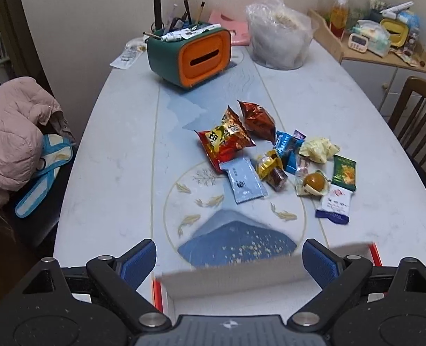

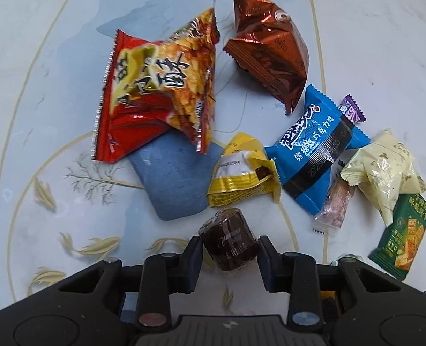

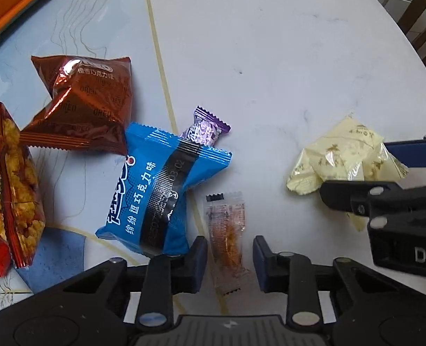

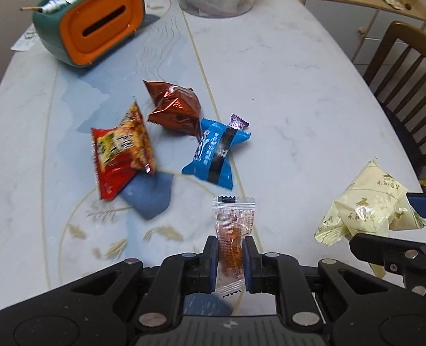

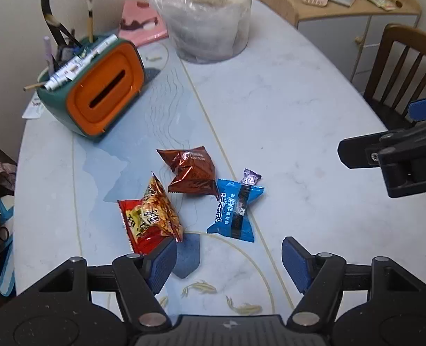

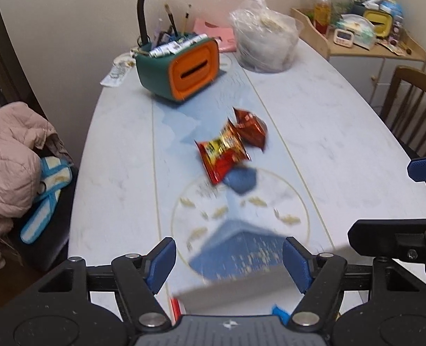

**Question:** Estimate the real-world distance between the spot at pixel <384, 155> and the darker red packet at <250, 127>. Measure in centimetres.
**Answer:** Approximately 33.4 cm.

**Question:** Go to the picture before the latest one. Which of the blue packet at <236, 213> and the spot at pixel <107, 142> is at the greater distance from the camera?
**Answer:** The spot at pixel <107, 142>.

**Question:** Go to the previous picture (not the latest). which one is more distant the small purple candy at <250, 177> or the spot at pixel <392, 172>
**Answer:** The small purple candy at <250, 177>.

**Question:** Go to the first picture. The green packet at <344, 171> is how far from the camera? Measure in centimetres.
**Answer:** Approximately 47.7 cm.

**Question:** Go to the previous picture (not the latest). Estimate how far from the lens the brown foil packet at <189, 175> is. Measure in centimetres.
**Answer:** Approximately 37.5 cm.

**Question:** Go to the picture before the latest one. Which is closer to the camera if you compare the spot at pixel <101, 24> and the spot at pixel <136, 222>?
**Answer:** The spot at pixel <136, 222>.

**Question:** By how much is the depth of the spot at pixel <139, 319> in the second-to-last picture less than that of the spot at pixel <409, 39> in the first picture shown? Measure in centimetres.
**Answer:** 78.1 cm.

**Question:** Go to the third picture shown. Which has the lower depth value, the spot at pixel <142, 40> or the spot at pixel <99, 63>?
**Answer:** The spot at pixel <99, 63>.

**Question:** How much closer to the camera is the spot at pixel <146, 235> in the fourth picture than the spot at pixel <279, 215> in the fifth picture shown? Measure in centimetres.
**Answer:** 6.4 cm.

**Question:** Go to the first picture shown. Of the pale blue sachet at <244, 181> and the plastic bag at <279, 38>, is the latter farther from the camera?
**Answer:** Yep.

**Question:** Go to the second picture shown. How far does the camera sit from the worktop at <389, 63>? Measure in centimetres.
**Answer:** Approximately 24.2 cm.

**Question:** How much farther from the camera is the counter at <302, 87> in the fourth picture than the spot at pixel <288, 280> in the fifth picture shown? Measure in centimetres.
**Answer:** 9.2 cm.

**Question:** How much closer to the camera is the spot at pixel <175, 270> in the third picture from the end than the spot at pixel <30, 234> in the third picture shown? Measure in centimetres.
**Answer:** 3.5 cm.

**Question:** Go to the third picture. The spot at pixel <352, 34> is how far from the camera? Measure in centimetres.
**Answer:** Approximately 23.2 cm.

